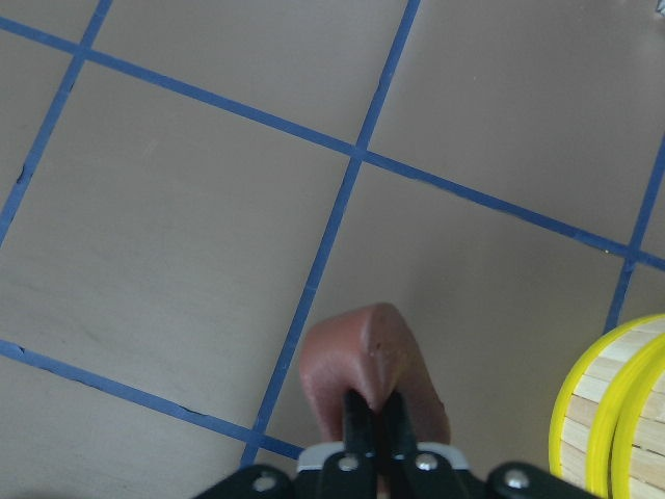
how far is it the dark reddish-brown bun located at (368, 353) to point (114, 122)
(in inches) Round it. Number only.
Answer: 13
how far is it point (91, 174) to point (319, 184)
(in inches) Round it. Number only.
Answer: 7
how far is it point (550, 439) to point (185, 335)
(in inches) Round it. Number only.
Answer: 12
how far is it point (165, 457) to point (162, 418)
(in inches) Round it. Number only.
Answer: 1
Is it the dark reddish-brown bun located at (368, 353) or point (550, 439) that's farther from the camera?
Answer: point (550, 439)
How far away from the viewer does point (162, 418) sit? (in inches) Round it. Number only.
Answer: 14
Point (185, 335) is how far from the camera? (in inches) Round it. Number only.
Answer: 15
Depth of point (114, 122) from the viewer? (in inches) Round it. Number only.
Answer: 15
